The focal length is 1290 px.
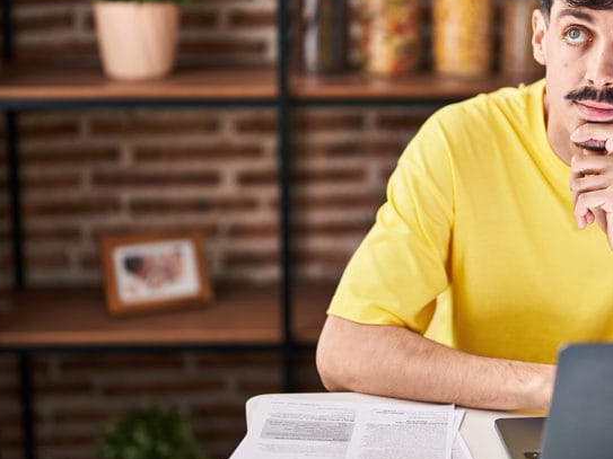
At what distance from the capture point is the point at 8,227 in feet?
10.4

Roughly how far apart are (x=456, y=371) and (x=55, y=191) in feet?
5.58

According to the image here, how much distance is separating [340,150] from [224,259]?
39cm

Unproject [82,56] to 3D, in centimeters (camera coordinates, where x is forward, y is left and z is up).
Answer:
(308, 53, 41)

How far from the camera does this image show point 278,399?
1.65 m

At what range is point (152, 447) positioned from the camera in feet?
9.84

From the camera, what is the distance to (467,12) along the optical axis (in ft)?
9.20

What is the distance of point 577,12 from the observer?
1817 mm

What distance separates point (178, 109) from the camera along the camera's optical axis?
3.10 metres

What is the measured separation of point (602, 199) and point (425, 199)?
10.8 inches

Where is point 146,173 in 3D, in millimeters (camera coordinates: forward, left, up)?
(3138, 385, 136)

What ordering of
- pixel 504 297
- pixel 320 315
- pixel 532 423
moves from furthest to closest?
pixel 320 315 > pixel 504 297 > pixel 532 423

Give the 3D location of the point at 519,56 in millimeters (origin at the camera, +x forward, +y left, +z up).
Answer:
(2827, -470, 381)

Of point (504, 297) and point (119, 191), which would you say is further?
point (119, 191)

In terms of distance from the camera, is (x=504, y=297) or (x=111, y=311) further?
(x=111, y=311)

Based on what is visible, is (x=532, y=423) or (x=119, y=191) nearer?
(x=532, y=423)

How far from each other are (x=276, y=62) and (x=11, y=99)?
65 centimetres

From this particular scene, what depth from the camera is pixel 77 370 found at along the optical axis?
10.7 ft

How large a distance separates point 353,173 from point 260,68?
342mm

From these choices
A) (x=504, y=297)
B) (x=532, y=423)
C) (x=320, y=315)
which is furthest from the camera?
(x=320, y=315)

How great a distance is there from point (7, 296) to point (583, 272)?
166 centimetres

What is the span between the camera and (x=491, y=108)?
1.99m

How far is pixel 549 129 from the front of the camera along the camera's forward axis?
1.96m
